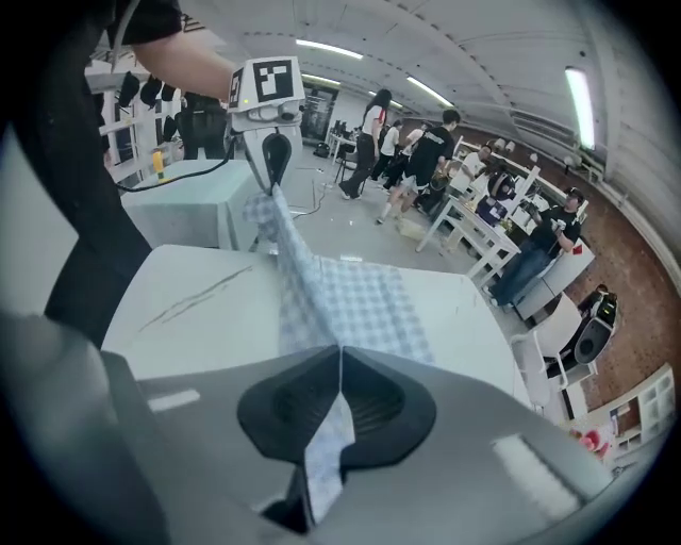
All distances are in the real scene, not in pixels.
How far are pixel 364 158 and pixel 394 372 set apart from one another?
2748 mm

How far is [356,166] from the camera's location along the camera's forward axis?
2.317 m

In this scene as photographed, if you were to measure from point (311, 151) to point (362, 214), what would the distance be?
4.074 meters

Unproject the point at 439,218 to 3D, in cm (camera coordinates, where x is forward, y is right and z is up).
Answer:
(162.9, 108.4, 56.4)

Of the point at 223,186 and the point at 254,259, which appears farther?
the point at 223,186

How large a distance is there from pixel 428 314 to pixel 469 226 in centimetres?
206.0

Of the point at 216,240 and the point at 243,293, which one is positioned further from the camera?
the point at 216,240

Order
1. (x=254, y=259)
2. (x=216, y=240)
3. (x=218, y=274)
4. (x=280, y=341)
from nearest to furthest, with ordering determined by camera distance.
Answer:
(x=280, y=341) → (x=218, y=274) → (x=254, y=259) → (x=216, y=240)

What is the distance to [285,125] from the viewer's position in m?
0.184

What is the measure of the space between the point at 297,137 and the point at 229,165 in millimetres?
852

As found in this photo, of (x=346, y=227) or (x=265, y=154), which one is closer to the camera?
(x=265, y=154)

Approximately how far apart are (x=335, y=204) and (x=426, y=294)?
2.179 m

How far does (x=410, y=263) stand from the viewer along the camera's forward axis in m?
1.757

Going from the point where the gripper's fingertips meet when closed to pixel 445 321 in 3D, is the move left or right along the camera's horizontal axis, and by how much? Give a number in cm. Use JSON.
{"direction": "right", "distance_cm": 18.6}

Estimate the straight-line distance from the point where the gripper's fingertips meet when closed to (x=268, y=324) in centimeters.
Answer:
10.4

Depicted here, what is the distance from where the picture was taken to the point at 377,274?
282mm

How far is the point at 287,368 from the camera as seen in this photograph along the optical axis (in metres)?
0.073

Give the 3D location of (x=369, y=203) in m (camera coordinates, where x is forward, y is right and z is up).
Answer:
(2.612, 0.424, 1.101)

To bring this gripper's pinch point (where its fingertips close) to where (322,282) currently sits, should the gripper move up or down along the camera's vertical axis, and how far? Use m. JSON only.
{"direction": "up", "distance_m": 0.032}

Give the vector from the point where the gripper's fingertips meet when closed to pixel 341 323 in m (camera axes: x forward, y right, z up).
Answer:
(0.091, 0.002, -0.017)

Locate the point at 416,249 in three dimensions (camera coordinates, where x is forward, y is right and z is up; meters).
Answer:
(1.978, 0.934, 0.241)

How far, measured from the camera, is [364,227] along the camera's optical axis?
2010 mm

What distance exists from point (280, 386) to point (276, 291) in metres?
0.149

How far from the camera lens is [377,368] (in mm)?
77

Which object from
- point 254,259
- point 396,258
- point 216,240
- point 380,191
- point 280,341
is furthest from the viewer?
point 380,191

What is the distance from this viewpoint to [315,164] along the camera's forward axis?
3.565 metres

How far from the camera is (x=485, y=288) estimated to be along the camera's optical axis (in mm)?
1941
